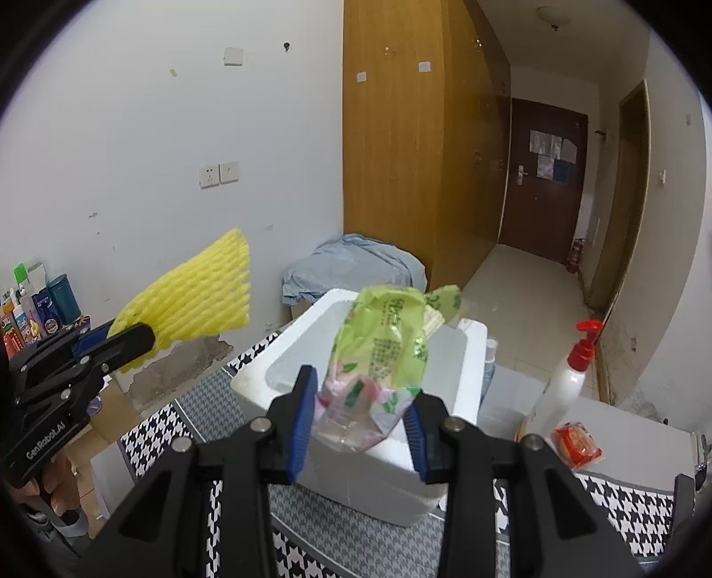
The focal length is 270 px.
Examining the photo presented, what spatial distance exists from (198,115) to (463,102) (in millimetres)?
1295

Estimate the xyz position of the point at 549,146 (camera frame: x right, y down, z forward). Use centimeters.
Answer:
(237.9, -192.2, 230.6)

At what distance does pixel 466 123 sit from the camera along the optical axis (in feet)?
4.033

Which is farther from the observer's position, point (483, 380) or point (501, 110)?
point (501, 110)

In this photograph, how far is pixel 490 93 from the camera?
4.958 ft

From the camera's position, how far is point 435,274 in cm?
145.9

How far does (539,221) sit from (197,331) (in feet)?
12.463

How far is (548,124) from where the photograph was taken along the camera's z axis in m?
2.172

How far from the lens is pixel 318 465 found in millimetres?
187

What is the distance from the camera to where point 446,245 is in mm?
1468

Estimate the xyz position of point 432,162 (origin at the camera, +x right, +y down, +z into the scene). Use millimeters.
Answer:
(353, -656, 1118)

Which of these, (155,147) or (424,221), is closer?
(155,147)

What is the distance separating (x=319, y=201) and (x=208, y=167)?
660 mm

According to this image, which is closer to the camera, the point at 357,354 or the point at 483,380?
the point at 357,354

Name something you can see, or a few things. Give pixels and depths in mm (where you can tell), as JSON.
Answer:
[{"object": "wooden wardrobe", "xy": [414, 147], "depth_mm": 1133}, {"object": "netting", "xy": [196, 303], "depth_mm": 128}, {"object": "green plastic packet", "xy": [378, 356], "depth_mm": 101}, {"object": "white pump bottle", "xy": [561, 391], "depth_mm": 211}, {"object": "black-and-white houndstooth cloth", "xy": [632, 507]}, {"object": "small red packet", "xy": [574, 445]}]

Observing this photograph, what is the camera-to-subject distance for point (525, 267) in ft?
8.770

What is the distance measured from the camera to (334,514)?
228mm

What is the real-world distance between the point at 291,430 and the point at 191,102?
112.9cm
